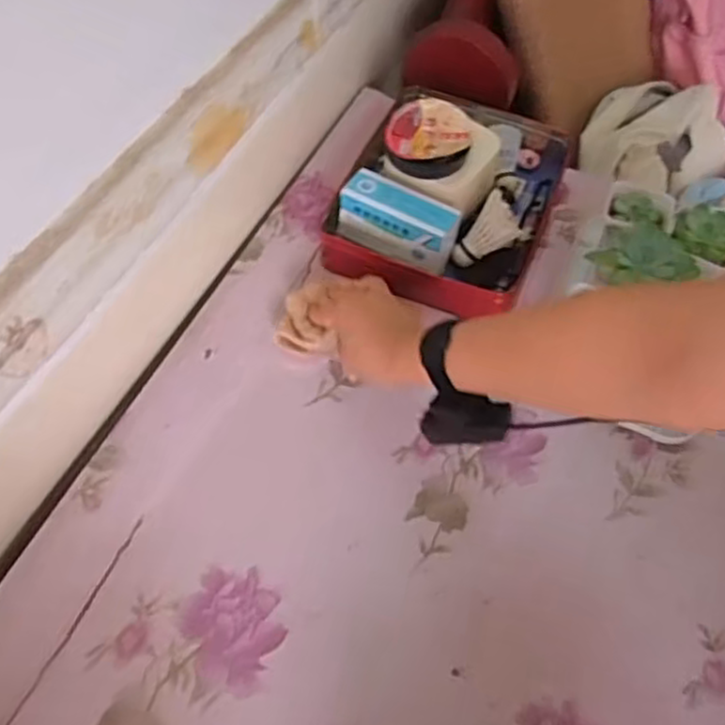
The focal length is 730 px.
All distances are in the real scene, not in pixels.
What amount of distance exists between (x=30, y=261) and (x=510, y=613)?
445 mm

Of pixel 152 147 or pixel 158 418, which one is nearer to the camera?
pixel 152 147

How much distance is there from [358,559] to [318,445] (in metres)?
0.104

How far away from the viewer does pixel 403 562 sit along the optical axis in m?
0.638

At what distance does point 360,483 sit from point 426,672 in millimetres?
157

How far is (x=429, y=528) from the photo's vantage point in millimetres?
648

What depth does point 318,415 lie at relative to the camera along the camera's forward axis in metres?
0.700

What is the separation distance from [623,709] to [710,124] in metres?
0.893

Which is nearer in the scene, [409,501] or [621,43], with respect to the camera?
[409,501]

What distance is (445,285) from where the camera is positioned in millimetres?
711

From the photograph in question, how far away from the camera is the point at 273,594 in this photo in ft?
2.066

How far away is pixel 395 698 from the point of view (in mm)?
589

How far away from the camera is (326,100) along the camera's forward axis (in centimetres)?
95.2

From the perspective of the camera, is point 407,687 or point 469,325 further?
point 407,687

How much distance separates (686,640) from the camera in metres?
0.597

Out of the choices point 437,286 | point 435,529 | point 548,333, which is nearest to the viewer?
point 548,333

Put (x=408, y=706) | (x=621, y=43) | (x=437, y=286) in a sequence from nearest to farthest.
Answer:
(x=408, y=706), (x=437, y=286), (x=621, y=43)

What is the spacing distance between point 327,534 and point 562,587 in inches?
7.82

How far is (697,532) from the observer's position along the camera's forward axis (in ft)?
2.071

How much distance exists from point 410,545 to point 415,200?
1.072 ft

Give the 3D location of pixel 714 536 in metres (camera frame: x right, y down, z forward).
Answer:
(0.302, 0.148, 0.627)

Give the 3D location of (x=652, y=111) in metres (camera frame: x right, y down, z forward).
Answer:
(0.449, -0.388, 1.050)

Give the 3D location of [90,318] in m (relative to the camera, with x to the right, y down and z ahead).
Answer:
(-0.207, -0.038, 0.601)
